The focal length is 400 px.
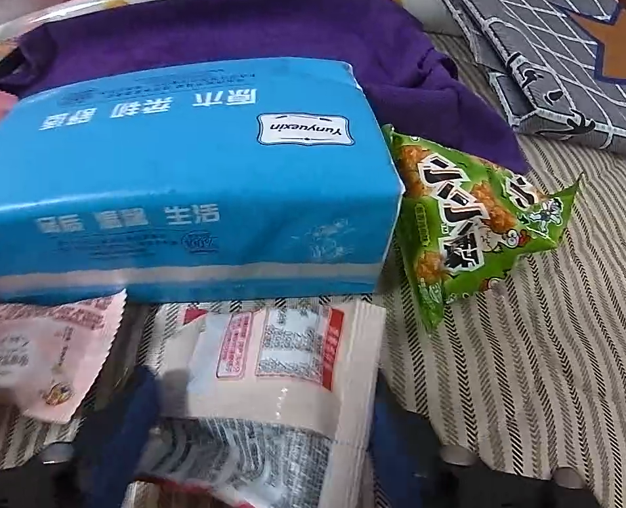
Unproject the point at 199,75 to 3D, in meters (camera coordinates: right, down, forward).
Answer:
(-0.040, -0.067, 0.136)

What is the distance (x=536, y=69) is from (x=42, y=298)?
299 millimetres

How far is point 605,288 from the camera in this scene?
159 mm

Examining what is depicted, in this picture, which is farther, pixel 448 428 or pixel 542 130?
pixel 542 130

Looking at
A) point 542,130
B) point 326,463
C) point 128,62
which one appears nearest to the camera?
point 326,463

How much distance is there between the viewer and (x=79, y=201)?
0.098m

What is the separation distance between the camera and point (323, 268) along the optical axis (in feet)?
0.427

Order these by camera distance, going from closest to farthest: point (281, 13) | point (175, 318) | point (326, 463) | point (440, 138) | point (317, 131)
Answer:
point (326, 463) < point (317, 131) < point (175, 318) < point (440, 138) < point (281, 13)

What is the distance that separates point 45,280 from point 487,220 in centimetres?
15.3

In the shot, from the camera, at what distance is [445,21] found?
32.6 centimetres

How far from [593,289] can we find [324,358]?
144 mm

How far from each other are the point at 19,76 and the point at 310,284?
12.38 inches

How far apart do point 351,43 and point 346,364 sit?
0.847 ft

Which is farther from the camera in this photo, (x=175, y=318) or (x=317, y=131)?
(x=175, y=318)

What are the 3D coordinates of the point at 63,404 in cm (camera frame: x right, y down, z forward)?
(-7.5, 4.6, 9.9)

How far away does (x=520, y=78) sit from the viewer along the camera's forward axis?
0.710ft

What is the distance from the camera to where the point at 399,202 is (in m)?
0.108

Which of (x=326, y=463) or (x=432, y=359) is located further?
(x=432, y=359)

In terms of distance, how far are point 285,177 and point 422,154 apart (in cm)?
5.7

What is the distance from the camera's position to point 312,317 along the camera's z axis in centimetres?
10.8

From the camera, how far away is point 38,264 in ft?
0.372

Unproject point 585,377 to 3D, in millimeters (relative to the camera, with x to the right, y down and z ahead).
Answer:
(112, 47, 130)

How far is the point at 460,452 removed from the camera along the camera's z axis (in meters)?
0.077
